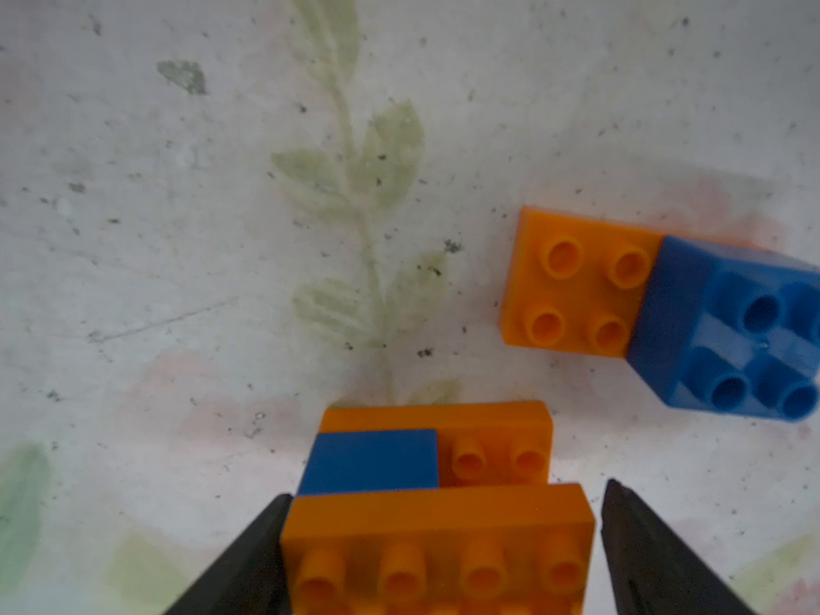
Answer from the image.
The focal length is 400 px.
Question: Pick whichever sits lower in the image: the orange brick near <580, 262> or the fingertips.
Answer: the fingertips

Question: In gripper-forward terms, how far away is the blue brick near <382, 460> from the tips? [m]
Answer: roughly 0.006 m

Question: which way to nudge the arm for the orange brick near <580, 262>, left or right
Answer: right

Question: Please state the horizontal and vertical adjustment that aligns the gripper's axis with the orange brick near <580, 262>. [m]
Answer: 0.028 m to the right and 0.052 m up

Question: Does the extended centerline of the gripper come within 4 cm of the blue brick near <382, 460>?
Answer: yes

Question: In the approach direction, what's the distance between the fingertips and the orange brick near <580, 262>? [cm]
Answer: roughly 2.0 cm

